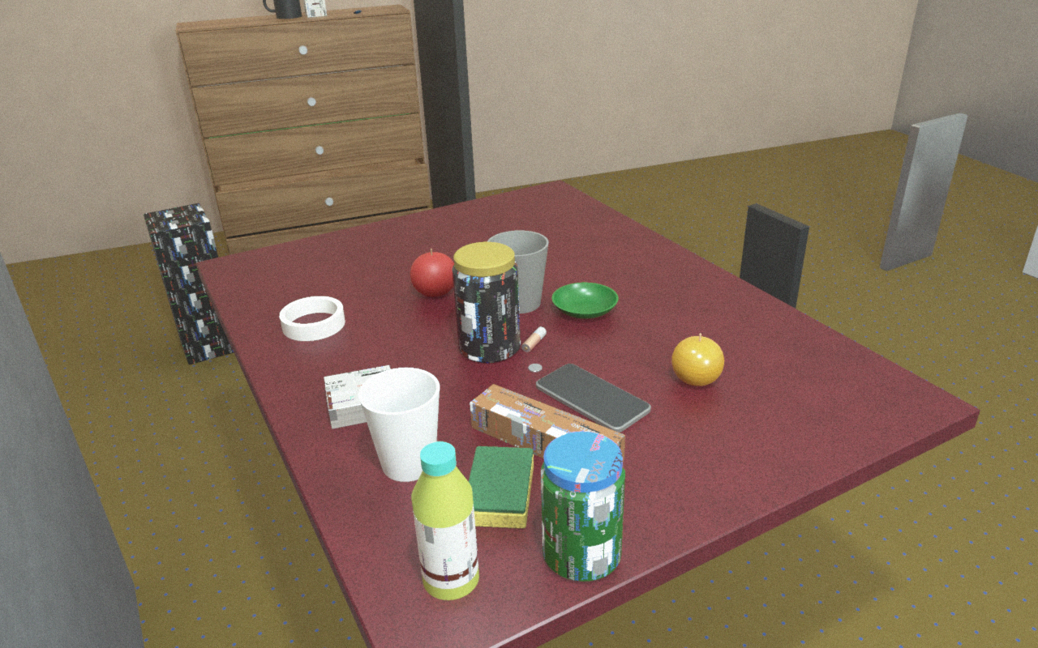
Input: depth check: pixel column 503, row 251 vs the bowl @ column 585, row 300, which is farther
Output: The bowl @ column 585, row 300 is more distant.
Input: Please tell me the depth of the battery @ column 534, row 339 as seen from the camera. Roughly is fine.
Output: Depth: 1090 millimetres.
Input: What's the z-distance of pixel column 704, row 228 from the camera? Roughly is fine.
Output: The depth is 3072 millimetres.
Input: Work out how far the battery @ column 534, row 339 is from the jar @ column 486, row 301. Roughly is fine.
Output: Roughly 113 millimetres in a straight line.
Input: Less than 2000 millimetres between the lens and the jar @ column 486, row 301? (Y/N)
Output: Y
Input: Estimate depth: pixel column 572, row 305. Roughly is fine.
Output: About 1189 millimetres from the camera.
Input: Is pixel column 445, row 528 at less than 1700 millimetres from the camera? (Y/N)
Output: Y
